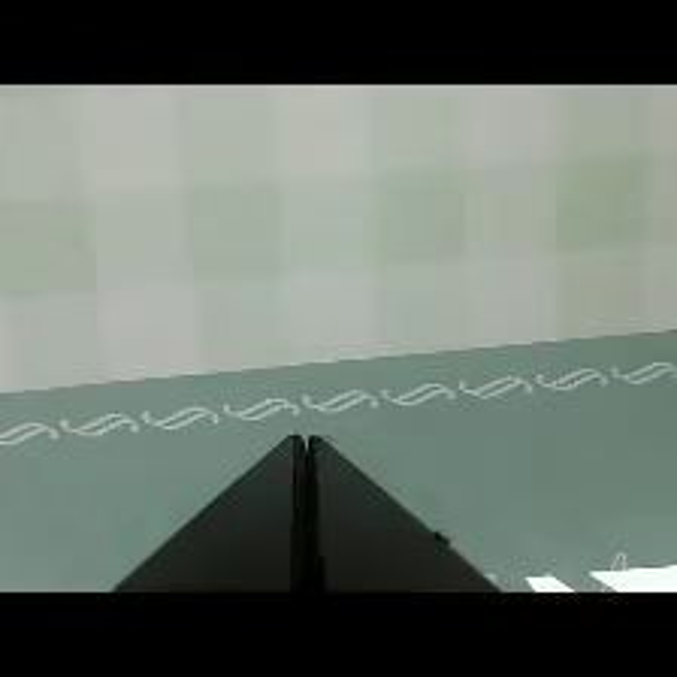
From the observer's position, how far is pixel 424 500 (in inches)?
13.17

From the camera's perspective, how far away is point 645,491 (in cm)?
34.2

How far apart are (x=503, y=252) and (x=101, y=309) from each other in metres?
0.173

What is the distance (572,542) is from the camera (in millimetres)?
344

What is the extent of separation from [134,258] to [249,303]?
5.1 centimetres

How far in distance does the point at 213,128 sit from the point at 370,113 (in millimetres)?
64

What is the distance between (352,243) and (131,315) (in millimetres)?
98

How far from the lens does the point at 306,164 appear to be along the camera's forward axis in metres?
0.299

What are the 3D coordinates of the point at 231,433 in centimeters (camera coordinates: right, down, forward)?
(-3.7, 3.7, 32.0)

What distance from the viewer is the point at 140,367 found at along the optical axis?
311 mm

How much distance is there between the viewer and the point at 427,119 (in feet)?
0.982

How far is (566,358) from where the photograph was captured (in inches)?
12.83

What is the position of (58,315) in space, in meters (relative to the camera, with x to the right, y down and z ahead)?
(-0.107, -0.014, 0.304)

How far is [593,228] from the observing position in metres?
0.314

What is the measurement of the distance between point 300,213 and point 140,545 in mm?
165

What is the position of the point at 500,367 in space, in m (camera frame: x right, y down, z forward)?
(0.082, 0.008, 0.324)

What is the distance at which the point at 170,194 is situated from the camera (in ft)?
0.975

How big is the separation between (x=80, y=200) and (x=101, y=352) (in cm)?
6.3
